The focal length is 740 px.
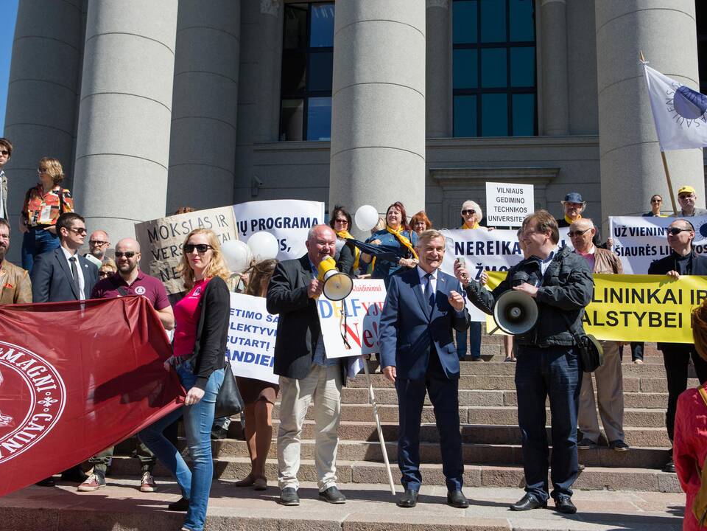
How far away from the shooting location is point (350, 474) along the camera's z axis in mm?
6496

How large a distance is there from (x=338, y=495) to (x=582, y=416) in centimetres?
256

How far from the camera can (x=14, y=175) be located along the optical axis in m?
18.2

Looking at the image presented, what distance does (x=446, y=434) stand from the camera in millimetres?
5792

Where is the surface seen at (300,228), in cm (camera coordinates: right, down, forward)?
(-70, -49, 965)

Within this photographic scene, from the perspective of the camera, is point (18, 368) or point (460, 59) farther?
point (460, 59)

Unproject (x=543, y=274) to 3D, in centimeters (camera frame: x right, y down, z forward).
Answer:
(152, 7, 592)

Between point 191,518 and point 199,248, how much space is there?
185cm

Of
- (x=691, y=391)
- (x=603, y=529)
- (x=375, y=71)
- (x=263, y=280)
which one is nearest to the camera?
(x=691, y=391)

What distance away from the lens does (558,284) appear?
5.76 m

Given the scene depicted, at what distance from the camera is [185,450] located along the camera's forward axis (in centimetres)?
706

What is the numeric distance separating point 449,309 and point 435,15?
15.7 meters

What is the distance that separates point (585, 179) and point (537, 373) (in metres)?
14.2

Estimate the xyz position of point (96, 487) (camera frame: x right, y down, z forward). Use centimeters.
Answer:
(-213, 183, 608)

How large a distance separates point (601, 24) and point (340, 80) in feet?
15.6

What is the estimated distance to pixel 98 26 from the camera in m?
12.8

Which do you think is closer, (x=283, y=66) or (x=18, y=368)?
(x=18, y=368)

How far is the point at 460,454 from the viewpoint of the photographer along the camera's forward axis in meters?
5.73

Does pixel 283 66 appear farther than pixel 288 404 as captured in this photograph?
Yes

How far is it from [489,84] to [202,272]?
16.4 m

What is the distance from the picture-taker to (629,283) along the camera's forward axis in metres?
7.56

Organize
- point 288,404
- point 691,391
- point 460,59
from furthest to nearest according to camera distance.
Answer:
point 460,59 > point 288,404 > point 691,391

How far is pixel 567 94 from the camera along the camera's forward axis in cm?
1927
